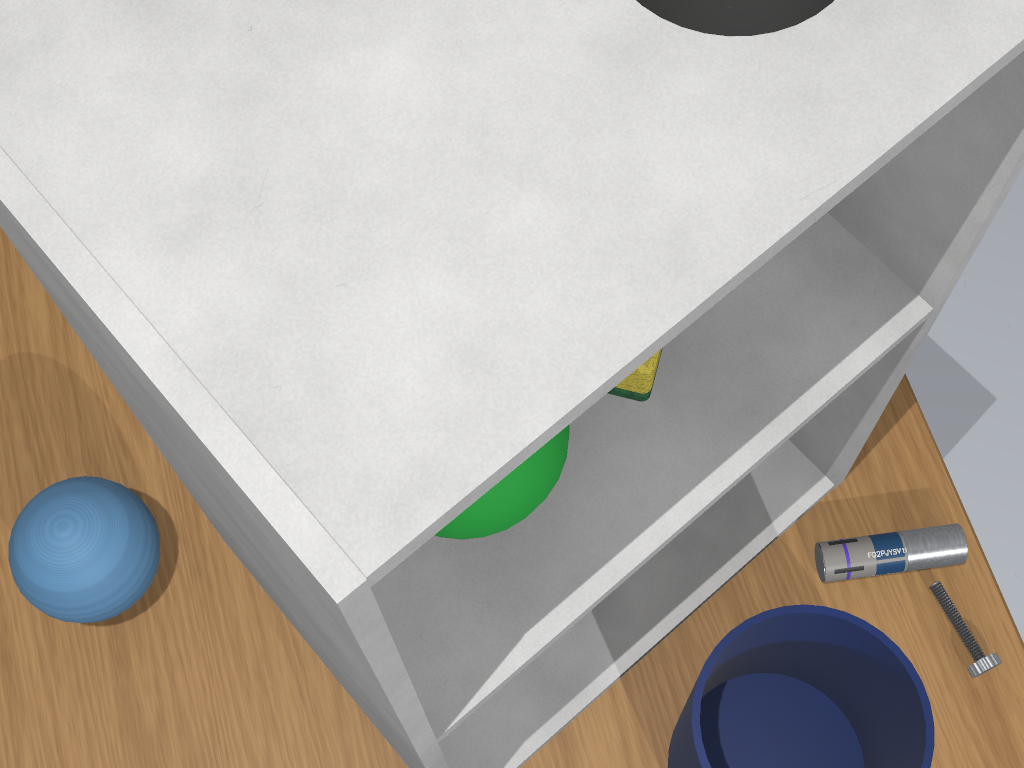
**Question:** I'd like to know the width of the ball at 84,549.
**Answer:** Around 6.2 centimetres

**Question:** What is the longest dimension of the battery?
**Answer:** Around 6.8 centimetres

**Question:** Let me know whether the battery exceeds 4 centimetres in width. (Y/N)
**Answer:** N

